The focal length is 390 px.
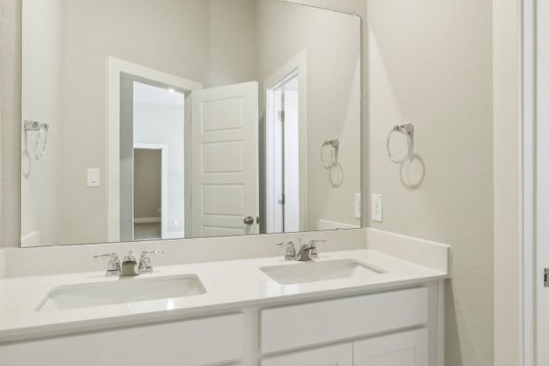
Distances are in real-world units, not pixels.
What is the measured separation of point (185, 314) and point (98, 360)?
0.24 metres

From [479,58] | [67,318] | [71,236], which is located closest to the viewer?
[67,318]

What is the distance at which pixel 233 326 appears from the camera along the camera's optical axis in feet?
3.94

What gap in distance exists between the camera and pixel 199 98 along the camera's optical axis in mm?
1732

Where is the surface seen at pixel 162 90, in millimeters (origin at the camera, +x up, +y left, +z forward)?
(389, 461, 1687)

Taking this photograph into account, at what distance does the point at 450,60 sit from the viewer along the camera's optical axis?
55.0 inches

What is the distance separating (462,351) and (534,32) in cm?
112

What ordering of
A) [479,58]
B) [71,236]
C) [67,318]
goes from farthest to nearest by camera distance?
[71,236], [479,58], [67,318]

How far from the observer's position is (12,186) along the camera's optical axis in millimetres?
1514

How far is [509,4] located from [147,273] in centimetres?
156

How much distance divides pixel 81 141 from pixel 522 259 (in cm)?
161

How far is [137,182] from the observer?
1660 millimetres

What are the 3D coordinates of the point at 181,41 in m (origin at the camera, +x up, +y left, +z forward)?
(0.61, 0.39, 1.73)

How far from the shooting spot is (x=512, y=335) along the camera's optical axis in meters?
1.13

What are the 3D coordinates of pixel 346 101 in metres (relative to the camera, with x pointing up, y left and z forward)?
(0.42, -0.37, 1.96)

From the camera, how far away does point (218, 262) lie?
1.72 metres

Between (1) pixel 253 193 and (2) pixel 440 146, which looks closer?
(2) pixel 440 146

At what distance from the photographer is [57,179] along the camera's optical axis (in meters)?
1.57

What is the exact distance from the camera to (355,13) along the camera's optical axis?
6.47 ft

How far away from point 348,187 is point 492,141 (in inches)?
32.0

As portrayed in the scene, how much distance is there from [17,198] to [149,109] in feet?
1.87

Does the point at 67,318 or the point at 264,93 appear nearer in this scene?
the point at 67,318
